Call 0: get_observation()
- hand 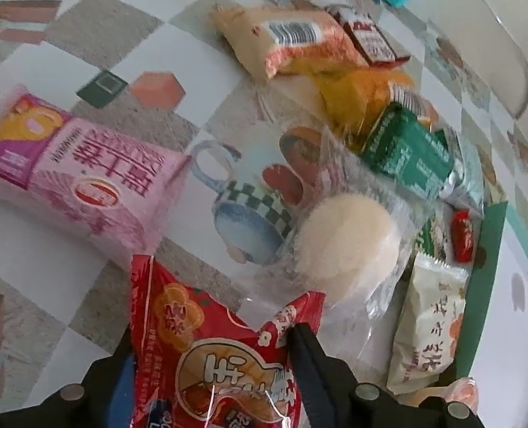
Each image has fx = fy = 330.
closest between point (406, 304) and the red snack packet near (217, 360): the red snack packet near (217, 360)
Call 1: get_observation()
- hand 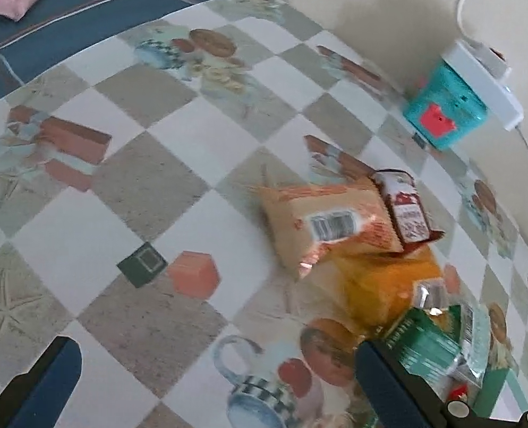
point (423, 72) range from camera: 14.8 inches
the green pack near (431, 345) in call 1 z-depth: 7.1 inches
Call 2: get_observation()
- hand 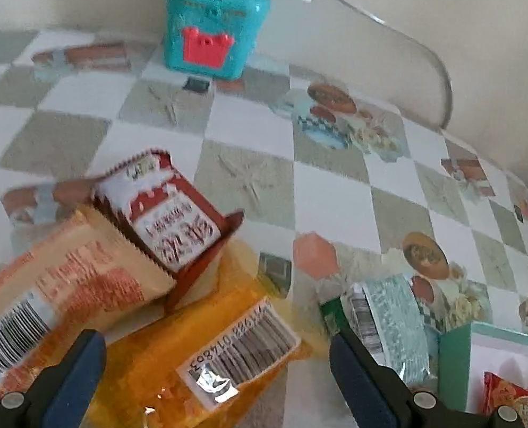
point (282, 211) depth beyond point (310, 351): 1.8 inches
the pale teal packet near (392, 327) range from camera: 6.1 inches
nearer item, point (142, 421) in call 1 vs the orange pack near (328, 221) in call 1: point (142, 421) in call 1
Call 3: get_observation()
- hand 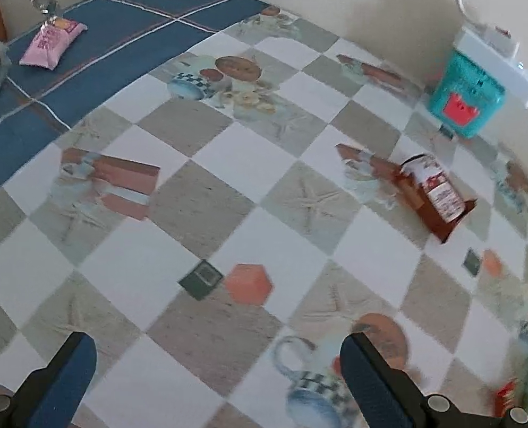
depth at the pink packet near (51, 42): 11.2 inches
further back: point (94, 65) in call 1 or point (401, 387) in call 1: point (94, 65) in call 1
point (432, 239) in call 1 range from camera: 9.7 inches
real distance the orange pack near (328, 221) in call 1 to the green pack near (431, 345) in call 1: 4.2 inches
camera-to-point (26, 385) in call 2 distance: 3.5 inches
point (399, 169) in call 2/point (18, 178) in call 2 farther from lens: point (399, 169) in call 2
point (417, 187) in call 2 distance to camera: 11.0 inches
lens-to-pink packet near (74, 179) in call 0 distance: 4.2 inches
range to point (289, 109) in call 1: 11.3 inches
